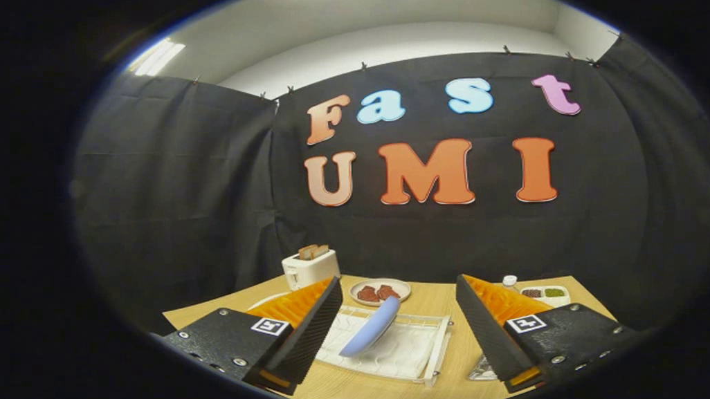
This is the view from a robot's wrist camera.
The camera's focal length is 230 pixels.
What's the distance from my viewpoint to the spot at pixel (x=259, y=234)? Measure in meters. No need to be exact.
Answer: 1.19m
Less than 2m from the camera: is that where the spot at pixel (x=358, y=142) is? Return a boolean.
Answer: True
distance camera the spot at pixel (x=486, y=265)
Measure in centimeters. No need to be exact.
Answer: 70cm
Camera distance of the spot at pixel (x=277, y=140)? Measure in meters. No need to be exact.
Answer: 1.29m
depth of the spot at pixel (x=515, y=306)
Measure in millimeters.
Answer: 80mm
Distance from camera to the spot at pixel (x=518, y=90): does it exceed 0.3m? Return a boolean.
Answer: True
